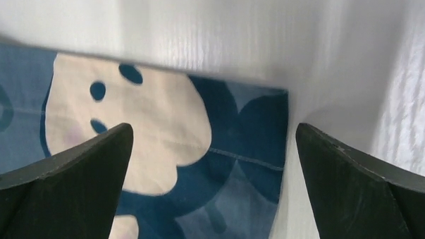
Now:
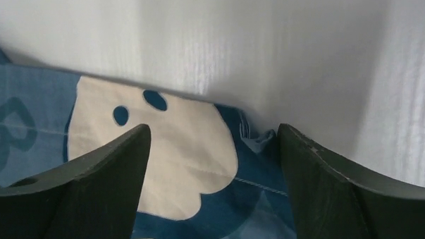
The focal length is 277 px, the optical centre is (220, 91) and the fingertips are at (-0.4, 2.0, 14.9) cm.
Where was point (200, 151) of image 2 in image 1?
[176, 123]
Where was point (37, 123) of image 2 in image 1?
[13, 102]
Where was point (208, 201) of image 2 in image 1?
[184, 174]
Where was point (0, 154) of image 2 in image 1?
out of view
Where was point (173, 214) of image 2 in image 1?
[150, 190]
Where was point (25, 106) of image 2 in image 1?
[1, 85]
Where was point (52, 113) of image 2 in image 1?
[29, 91]
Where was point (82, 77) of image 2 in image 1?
[58, 54]
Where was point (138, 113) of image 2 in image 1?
[115, 88]
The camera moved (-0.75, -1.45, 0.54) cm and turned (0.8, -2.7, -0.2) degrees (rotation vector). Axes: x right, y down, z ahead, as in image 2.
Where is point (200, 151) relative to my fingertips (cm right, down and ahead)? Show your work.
Same point in image 1: (176, 123)
Lens distortion: small
Without the rotation = (176, 123) rotated by (-0.8, 2.7, 0.2) degrees = (189, 127)
Disparity in y = 127 - 151 = -24 px
Pixels from centre = 127 - 91 = 36 px
Depth = (focal length * move down - pixels from centre * move ahead) / disparity = (277 * (-1.45) - 36 * 0.54) / (-24) = (-401.65 - 19.44) / (-24) = -421.09 / (-24) = 17.5 cm
Right of the camera = (x - centre x) * depth / focal length = (200 - 220) * 17.5 / 277 = -1.3 cm
Down from the camera = (y - centre y) * depth / focal length = (151 - 91) * 17.5 / 277 = 3.8 cm
From the fingertips = (right, down, depth) - fingertips = (-1.3, 3.8, 17.5) - (-0.4, 2.0, 14.9) = (-0.9, 1.8, 2.6) cm
Between the fingers? no
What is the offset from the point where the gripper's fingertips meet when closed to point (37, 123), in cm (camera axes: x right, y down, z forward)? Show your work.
Same point in image 1: (13, 102)
Lens distortion: small
Without the rotation = (13, 102) rotated by (-0.8, 2.7, 0.2) degrees = (33, 105)
Disparity in y = 105 - 123 = -18 px
Pixels from centre = 105 - 91 = 14 px
Depth = (focal length * move down - pixels from centre * move ahead) / disparity = (277 * (-1.45) - 14 * 0.54) / (-18) = (-401.65 - 7.56) / (-18) = -409.21 / (-18) = 22.7 cm
Right of the camera: about -15.2 cm
Down from the camera: about 2.6 cm
From the fingertips = (right, down, depth) - fingertips = (-15.2, 2.6, 22.7) - (-0.4, 2.0, 14.9) = (-14.8, 0.6, 7.8) cm
Between the fingers? no
